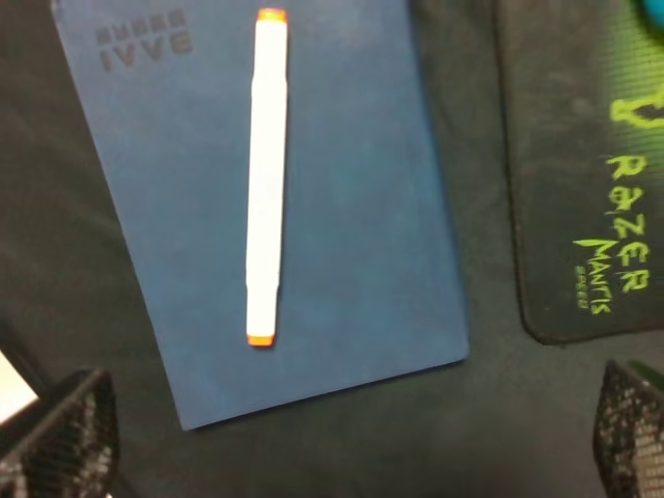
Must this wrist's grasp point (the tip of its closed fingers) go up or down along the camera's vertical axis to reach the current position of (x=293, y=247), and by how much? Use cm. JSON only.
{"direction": "up", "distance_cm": 3.3}

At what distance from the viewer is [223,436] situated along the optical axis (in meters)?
0.340

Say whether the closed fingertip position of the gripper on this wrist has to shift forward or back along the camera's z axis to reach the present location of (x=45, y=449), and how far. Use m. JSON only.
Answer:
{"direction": "back", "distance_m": 0.020}

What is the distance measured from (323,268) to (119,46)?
14.0 centimetres

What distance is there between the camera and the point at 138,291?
1.061 ft

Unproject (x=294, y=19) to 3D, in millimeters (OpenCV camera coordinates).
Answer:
(-16, -108, 290)

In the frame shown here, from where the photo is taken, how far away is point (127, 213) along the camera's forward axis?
0.991 feet

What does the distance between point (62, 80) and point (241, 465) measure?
0.715 feet

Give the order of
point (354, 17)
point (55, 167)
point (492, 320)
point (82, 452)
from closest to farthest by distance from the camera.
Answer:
point (82, 452), point (354, 17), point (55, 167), point (492, 320)

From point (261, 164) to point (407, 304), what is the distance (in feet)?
0.334

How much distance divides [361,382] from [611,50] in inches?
8.23

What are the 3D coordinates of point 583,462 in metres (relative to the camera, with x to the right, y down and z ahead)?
(0.142, 0.117, 0.352)

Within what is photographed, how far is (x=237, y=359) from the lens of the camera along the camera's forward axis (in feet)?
1.044

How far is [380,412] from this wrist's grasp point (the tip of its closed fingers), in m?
0.230

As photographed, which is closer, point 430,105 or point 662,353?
point 430,105

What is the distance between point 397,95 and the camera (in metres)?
0.298

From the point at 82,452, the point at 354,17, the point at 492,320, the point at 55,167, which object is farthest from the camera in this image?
the point at 492,320

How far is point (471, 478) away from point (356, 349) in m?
0.104

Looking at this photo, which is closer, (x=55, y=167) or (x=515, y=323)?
(x=55, y=167)

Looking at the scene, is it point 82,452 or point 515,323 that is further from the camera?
point 515,323

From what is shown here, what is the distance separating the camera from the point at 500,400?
0.344m

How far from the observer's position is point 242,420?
1.112ft

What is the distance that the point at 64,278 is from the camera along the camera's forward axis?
1.054 feet

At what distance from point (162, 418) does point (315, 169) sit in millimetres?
157

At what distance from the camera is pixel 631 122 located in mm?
321

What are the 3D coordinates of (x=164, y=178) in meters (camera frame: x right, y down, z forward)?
(-0.079, -0.035, 0.300)

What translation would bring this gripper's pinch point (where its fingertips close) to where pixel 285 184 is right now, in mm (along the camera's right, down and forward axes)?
(-26, -64, 183)
